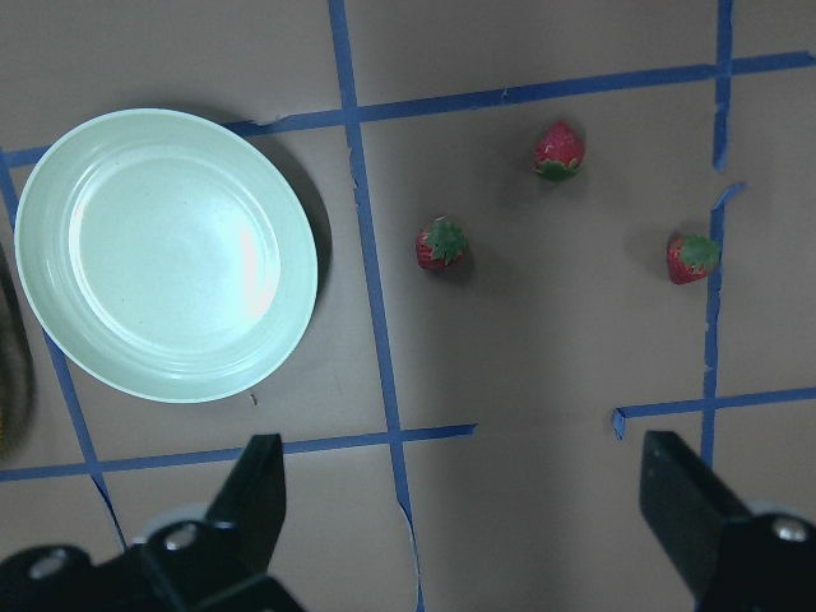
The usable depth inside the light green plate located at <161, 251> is 18 mm.
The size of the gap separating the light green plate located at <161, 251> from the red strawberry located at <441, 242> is 66 mm.
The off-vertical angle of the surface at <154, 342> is 80 degrees.
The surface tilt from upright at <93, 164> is 65 degrees.
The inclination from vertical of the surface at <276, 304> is 69 degrees.
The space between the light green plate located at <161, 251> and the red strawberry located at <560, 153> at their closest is 148 mm.
